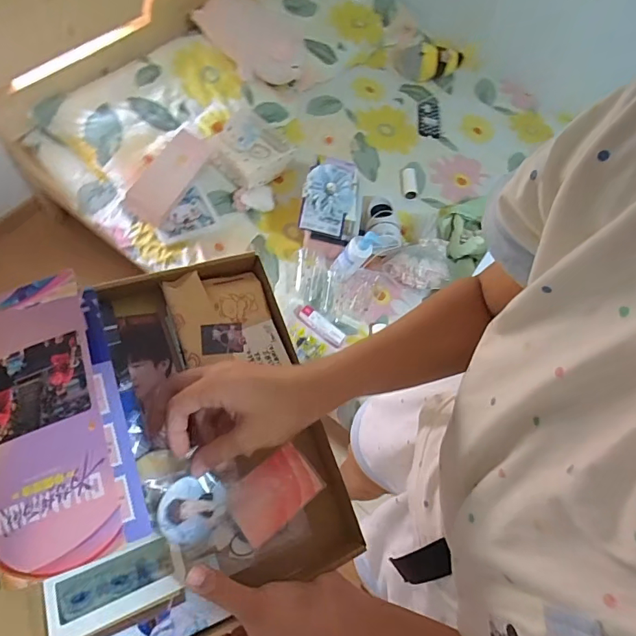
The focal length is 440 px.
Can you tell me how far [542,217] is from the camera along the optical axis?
0.947 ft

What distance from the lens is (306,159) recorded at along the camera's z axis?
138.5cm

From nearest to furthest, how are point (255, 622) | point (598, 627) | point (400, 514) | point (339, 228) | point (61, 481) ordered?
point (598, 627)
point (61, 481)
point (255, 622)
point (400, 514)
point (339, 228)

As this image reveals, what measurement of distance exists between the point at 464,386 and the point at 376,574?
0.448 meters

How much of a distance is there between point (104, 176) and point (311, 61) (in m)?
0.774

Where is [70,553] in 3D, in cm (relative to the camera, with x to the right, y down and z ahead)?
(-16.3, 15.5, 29.5)

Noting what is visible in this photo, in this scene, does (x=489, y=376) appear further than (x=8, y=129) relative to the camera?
No

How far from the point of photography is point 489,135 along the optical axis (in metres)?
1.543

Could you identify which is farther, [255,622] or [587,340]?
[255,622]

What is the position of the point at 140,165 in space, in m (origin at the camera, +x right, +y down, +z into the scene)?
(-0.484, -0.417, 1.202)

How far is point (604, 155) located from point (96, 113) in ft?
4.478

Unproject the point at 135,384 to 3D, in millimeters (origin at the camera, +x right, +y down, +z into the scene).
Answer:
(-173, 63, 421)

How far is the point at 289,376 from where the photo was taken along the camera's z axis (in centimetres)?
36.2

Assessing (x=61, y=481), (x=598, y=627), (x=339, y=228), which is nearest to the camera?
(x=598, y=627)

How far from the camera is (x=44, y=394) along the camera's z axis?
32.5 cm

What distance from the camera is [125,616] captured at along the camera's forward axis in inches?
13.61

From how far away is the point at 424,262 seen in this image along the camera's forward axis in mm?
1197

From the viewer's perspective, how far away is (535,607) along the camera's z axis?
0.254m

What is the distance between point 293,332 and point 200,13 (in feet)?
3.460

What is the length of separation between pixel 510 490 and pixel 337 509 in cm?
18.9

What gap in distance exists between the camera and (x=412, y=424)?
0.572 meters

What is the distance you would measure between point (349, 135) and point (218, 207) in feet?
1.707

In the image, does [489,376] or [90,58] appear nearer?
[489,376]
